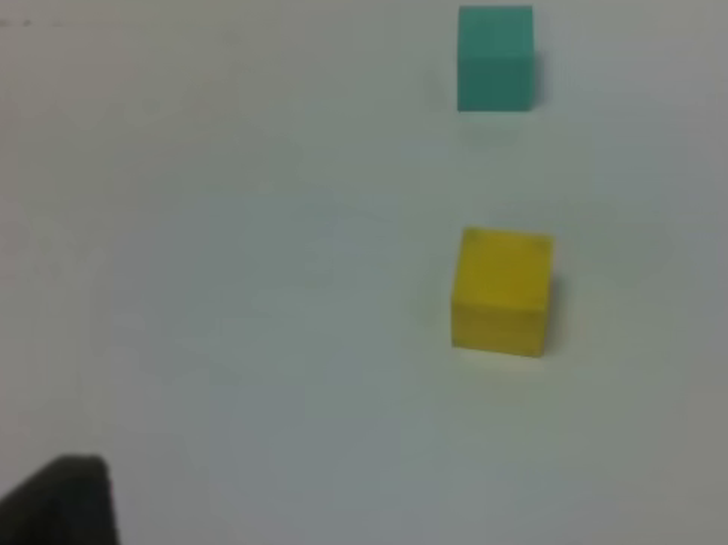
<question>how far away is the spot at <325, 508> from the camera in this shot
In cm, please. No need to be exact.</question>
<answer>35</answer>
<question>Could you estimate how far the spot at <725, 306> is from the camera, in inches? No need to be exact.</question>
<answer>16</answer>
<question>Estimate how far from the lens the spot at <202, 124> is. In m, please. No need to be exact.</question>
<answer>0.50</answer>
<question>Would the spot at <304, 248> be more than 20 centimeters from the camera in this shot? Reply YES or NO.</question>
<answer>YES</answer>
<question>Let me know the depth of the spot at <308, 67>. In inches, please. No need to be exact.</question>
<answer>21</answer>
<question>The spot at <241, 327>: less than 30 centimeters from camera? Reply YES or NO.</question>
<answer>NO</answer>
